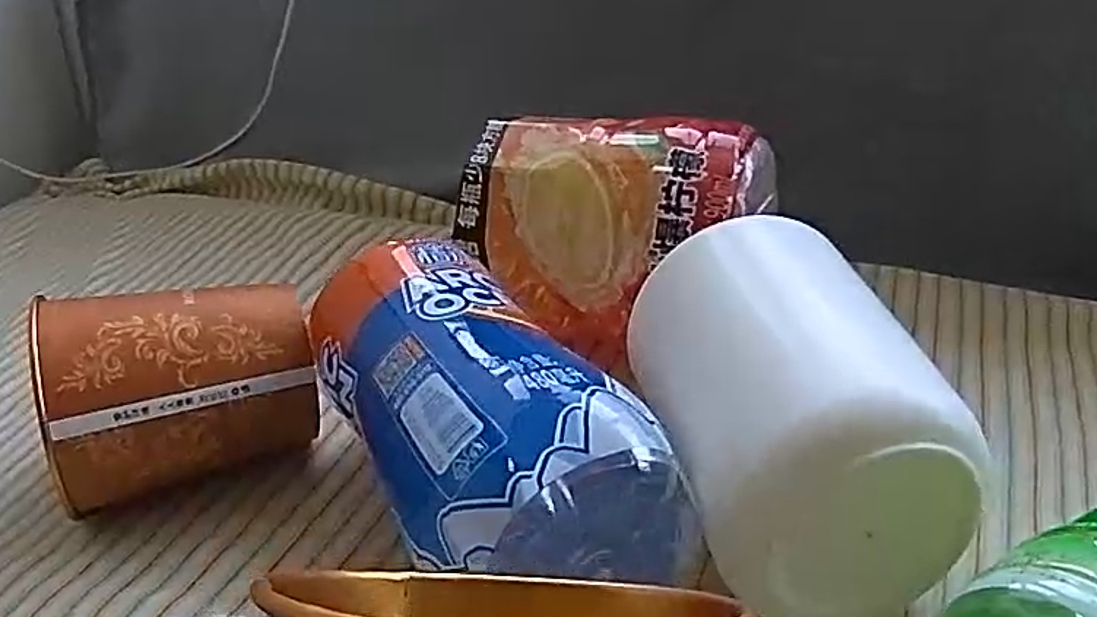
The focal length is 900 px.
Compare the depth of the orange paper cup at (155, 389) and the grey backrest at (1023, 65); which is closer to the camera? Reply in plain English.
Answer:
The orange paper cup is nearer.
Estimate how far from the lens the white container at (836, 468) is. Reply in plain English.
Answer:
The camera is 18.0 cm from the white container at (836, 468).
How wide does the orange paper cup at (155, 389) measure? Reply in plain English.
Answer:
Maybe 5.7 cm.
